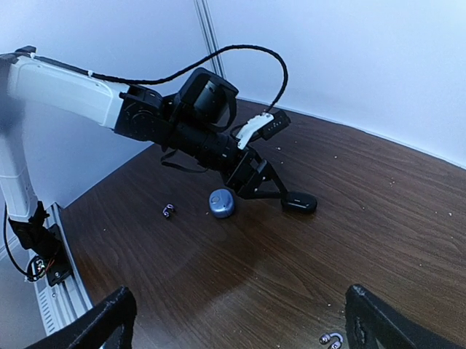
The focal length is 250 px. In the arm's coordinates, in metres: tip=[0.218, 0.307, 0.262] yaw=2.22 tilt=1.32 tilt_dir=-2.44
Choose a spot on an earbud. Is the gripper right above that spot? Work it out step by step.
Earbud: pixel (325, 338)
Where the gripper would land: below the picture
Offset right in the picture ≈ 0.061 m
Offset up in the picture ≈ 0.029 m
Picture right, in the arm's axes = (cos(yaw), sin(yaw)) = (cos(2.22), sin(2.22)) = (-0.605, 0.797)
Picture up, in the arm's axes = (-sin(yaw), cos(yaw)) = (-0.797, -0.605)
Move = offset right * picture right + offset up * picture up = 0.061 * (-0.605, 0.797) + 0.029 * (-0.797, -0.605) = (-0.060, 0.031) m
New position = tip + move = (0.218, 0.307) + (-0.060, 0.031) = (0.158, 0.338) m
Distance to move = sqrt((-0.060)^2 + 0.031^2) = 0.068 m
Lined up (within 0.02 m)? 0.068 >= 0.02, so no
